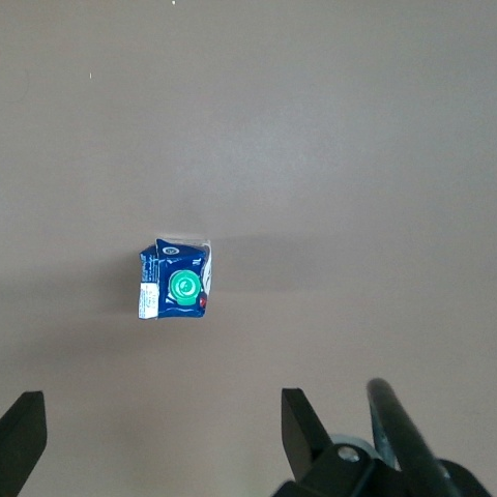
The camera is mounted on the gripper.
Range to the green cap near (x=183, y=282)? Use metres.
0.406 metres
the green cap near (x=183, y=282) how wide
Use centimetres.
3.0 centimetres
